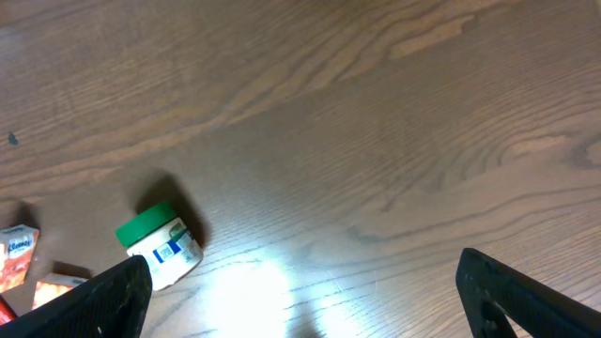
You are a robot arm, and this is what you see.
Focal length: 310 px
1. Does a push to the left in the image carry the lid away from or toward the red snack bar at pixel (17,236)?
Toward.
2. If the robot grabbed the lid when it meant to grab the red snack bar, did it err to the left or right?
Right.
